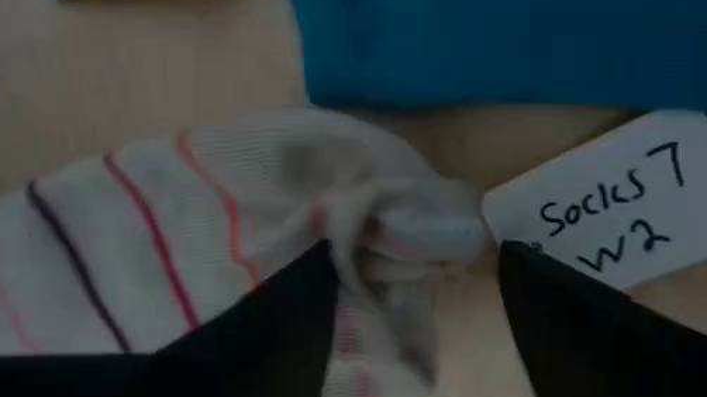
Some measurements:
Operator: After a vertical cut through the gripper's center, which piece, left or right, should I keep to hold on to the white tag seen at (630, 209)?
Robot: Right
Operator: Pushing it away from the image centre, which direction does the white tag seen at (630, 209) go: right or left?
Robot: Right
